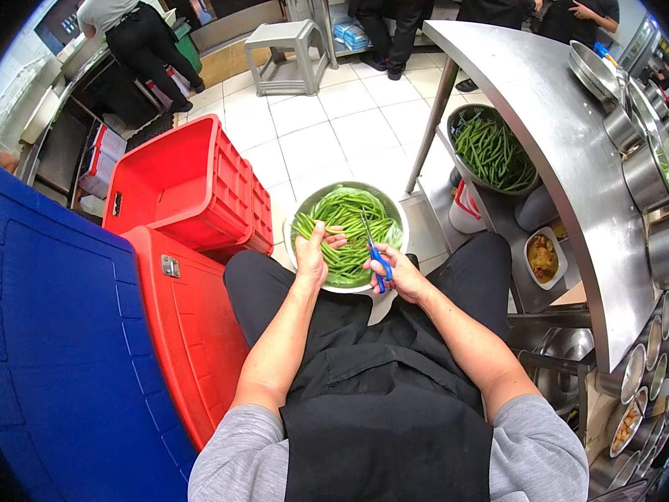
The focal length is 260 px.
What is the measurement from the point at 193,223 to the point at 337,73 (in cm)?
124.6

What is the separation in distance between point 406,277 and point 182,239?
65.3cm

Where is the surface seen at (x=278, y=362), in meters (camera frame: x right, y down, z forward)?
(-0.103, 0.202, 0.428)

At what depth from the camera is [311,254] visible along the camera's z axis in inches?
19.88

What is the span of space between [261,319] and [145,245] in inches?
12.28

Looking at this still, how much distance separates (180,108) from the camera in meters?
1.272

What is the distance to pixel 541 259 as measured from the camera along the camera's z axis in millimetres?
493

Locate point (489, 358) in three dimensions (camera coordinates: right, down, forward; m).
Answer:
(0.277, 0.193, 0.369)

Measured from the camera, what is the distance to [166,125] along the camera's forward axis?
4.189ft

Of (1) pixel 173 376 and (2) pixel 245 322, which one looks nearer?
(1) pixel 173 376

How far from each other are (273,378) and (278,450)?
0.195 metres

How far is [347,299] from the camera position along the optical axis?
623mm

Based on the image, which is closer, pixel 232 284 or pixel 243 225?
pixel 232 284

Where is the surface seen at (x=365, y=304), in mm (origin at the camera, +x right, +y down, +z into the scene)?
(81, 139, 662)

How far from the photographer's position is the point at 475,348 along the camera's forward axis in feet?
1.282

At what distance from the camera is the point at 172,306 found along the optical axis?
48.6 centimetres

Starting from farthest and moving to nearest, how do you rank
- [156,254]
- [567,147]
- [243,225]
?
[243,225] → [156,254] → [567,147]

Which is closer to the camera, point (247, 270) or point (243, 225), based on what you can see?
point (247, 270)

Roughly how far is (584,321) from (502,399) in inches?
9.19

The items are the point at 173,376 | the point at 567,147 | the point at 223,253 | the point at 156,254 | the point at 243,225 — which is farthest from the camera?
the point at 223,253

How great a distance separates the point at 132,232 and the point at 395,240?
631 mm

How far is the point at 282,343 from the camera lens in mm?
443

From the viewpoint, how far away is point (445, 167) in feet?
3.118
